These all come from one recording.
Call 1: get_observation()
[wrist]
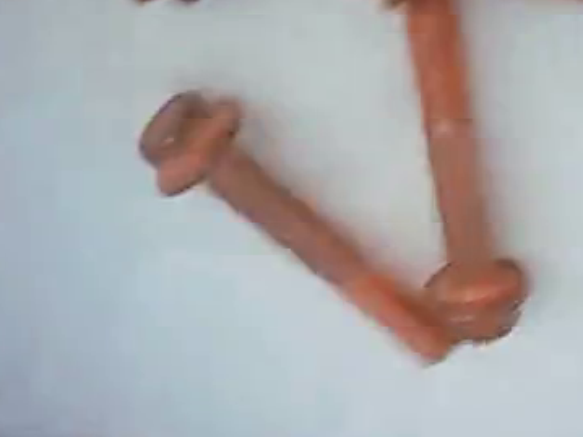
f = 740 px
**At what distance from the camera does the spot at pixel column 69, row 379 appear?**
22.0 centimetres

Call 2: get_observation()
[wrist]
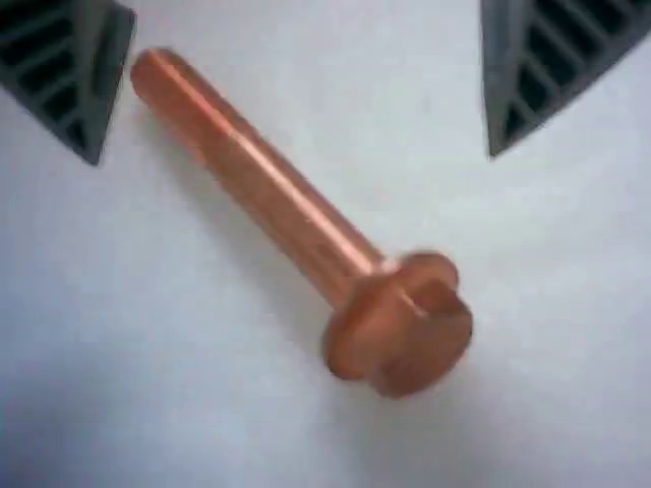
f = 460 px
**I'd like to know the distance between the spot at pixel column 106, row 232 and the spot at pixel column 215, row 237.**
4.0 centimetres

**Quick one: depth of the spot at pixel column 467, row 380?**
17.2 centimetres

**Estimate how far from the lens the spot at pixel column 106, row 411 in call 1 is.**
22.2 centimetres

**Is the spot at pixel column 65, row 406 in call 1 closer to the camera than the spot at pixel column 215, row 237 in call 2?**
No

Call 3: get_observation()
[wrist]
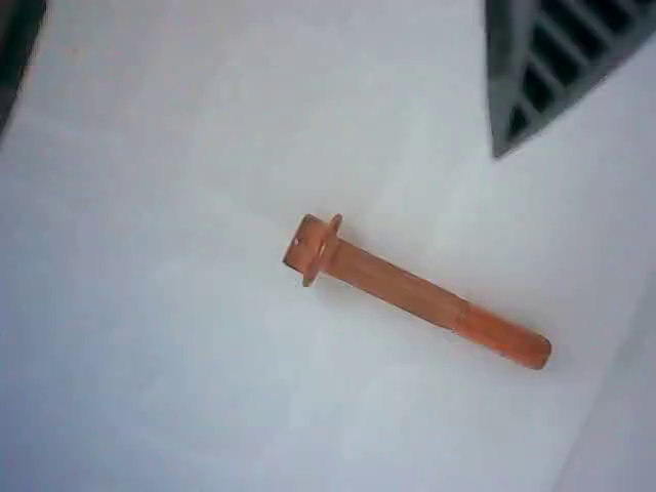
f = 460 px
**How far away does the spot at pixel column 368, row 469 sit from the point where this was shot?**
23.9 centimetres

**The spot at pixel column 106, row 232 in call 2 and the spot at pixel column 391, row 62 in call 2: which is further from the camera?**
The spot at pixel column 106, row 232 in call 2

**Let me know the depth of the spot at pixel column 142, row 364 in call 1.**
21.9 centimetres

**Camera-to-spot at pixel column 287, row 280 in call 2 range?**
16.3 centimetres

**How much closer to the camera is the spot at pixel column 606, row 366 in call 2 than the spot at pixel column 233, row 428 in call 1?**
6.3 centimetres

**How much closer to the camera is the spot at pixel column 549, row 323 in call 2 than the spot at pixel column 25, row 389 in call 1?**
6.6 centimetres

